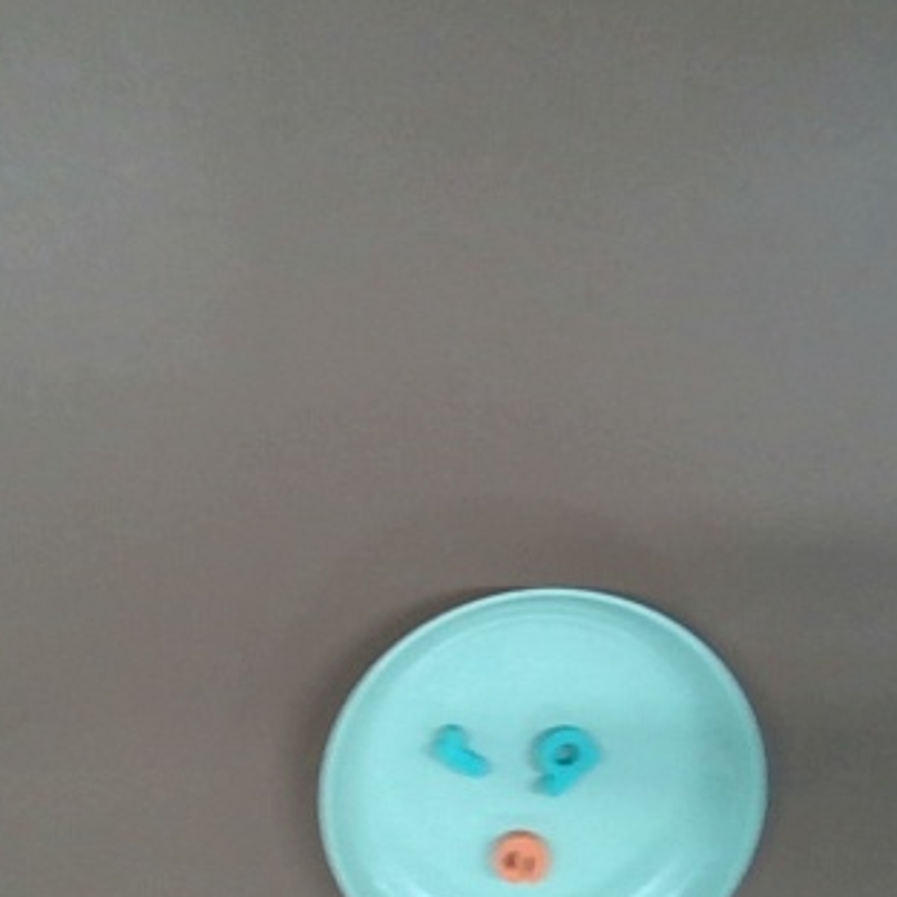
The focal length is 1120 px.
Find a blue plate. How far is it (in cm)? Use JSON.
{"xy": [547, 763], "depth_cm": 50.8}
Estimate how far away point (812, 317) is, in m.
0.47
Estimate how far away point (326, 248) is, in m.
0.46
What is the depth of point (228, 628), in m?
0.50
